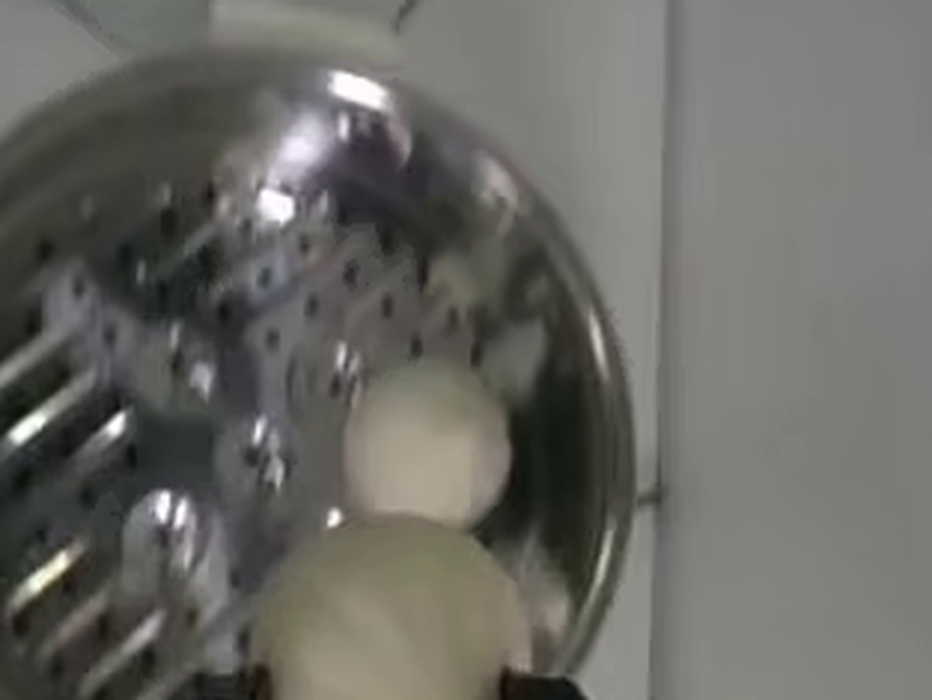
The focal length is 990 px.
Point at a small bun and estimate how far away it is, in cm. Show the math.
Pixel: (433, 436)
Edges: (346, 424), (510, 455)
Span in pixels = √((510 − 346)² + (455 − 424)²) = 167 px
Physical span ≈ 7.1 cm
Depth = focal length × physical span ÷ span in pixels = 990 × 7.1 ÷ 167 = 42.1 cm
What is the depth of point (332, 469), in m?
0.440
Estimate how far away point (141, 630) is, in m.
0.410
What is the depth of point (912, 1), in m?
0.500
